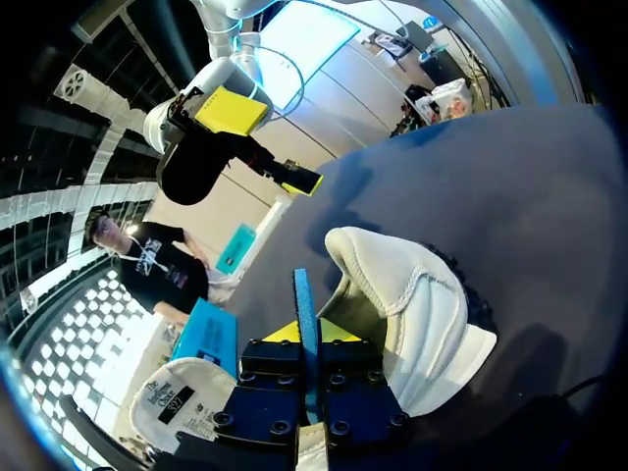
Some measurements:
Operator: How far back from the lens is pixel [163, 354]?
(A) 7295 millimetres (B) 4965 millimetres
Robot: B
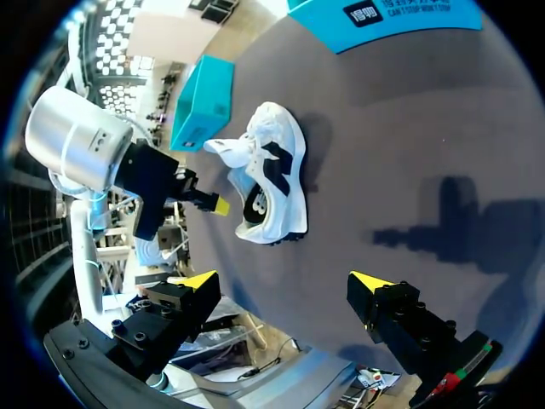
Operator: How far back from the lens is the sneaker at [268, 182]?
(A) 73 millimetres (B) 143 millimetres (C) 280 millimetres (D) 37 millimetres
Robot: C
